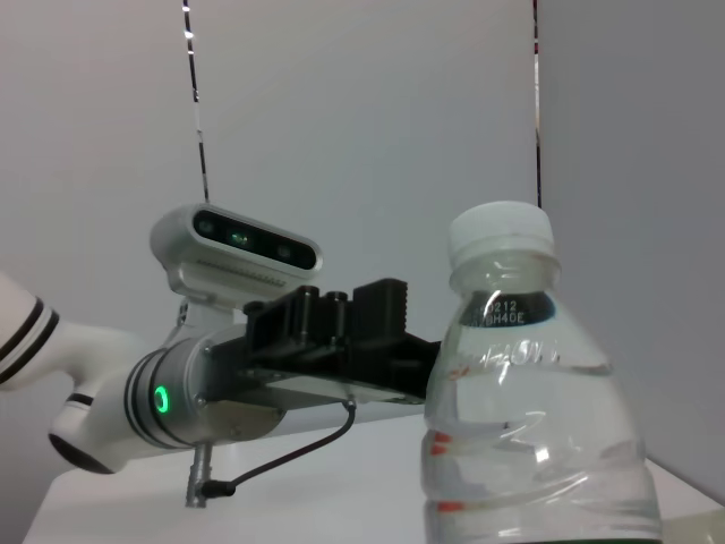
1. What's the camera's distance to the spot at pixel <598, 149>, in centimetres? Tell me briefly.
The spot at pixel <598, 149> sits 71.8 centimetres from the camera.
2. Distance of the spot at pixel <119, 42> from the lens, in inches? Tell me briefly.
From the viewpoint of this photo, the spot at pixel <119, 42> is 28.6 inches away.
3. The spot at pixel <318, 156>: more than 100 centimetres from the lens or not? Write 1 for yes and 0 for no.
0
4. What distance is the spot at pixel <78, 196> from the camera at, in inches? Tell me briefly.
The spot at pixel <78, 196> has a depth from the camera of 29.2 inches.
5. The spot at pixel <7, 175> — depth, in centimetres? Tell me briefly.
From where the picture was taken, the spot at pixel <7, 175> is about 72.5 centimetres away.
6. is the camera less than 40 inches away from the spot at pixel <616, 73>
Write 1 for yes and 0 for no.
1
